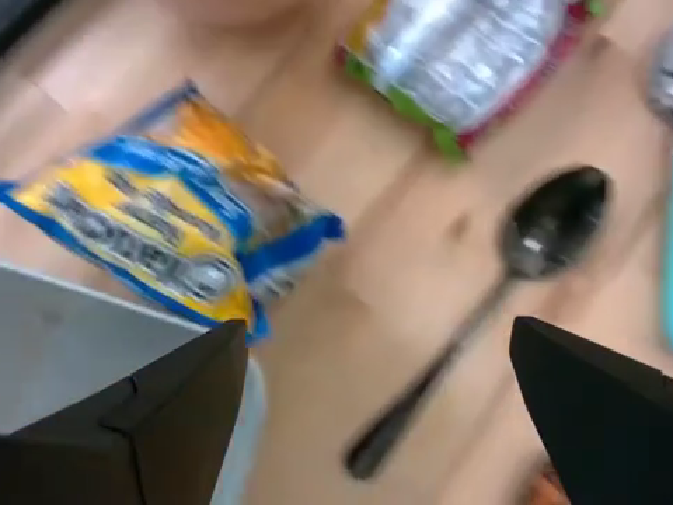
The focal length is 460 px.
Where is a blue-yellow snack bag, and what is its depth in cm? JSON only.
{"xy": [174, 204], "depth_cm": 20.0}
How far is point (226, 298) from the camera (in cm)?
19.9
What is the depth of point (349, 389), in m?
0.244
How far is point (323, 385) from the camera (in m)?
0.244
